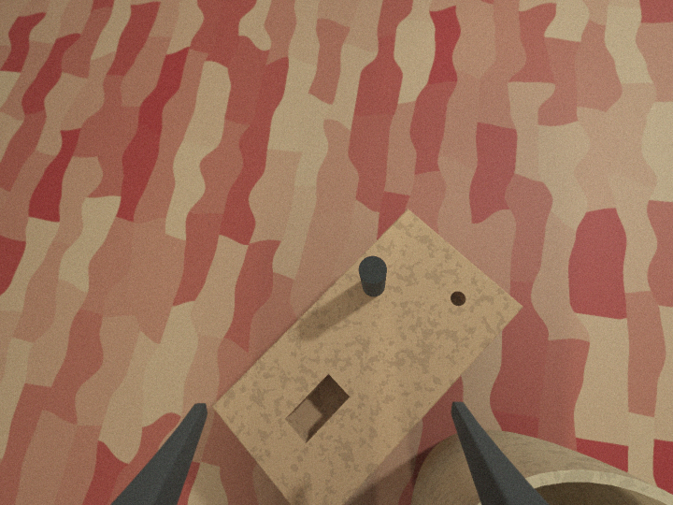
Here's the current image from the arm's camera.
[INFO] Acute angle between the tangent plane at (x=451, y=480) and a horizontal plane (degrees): 88 deg
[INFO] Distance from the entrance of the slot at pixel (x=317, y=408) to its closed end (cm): 1.7 cm
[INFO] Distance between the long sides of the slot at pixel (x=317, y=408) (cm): 1.3 cm
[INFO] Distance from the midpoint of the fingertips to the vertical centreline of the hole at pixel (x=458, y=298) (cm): 5.8 cm
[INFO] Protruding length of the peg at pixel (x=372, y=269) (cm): 3.4 cm
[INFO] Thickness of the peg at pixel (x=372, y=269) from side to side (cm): 1.0 cm
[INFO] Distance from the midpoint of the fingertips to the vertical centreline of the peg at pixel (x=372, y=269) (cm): 4.2 cm
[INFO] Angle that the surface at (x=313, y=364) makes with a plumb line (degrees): 90 deg
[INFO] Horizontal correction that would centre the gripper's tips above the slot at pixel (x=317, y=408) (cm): 1.6 cm
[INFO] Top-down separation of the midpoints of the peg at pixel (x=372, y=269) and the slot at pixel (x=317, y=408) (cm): 5.5 cm
